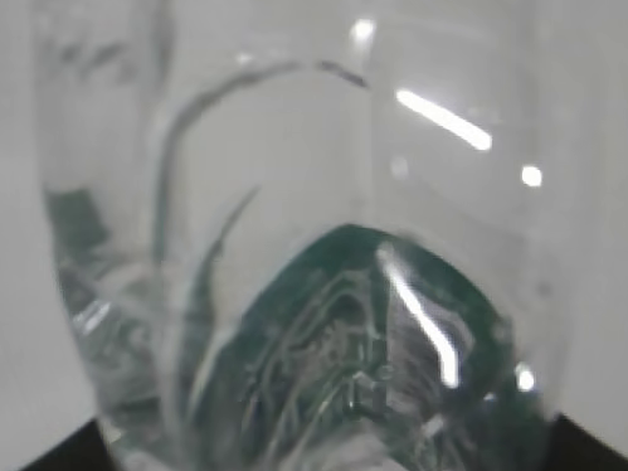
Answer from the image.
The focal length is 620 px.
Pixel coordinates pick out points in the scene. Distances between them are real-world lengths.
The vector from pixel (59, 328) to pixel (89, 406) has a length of 0.05 m.
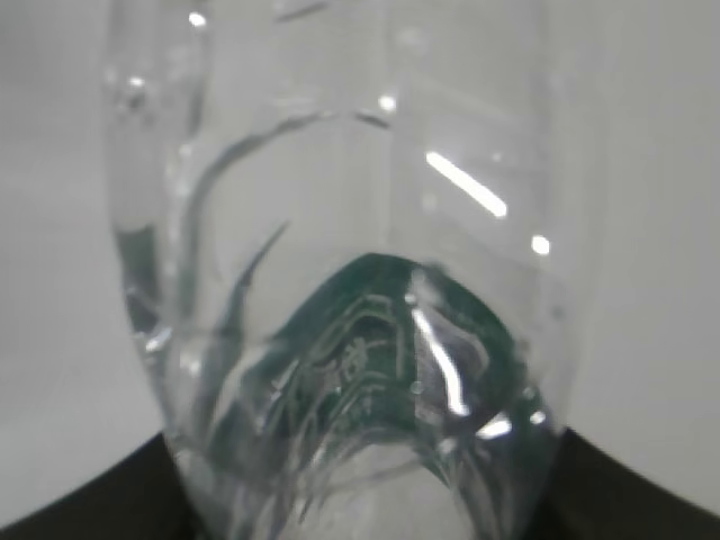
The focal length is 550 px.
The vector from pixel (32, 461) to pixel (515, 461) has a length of 0.25 m.
